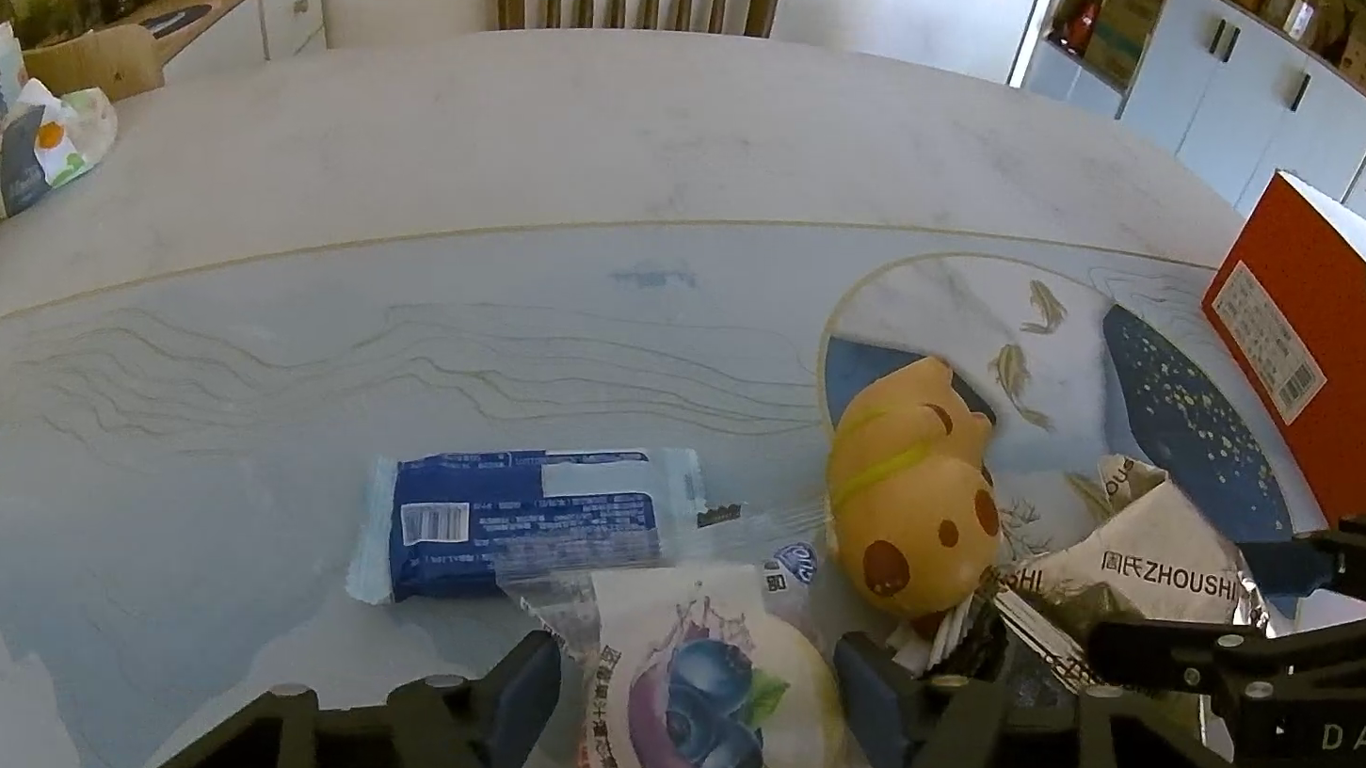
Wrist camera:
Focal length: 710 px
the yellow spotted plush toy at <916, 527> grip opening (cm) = 4.3
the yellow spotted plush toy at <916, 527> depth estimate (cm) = 16.6
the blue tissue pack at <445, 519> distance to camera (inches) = 7.3
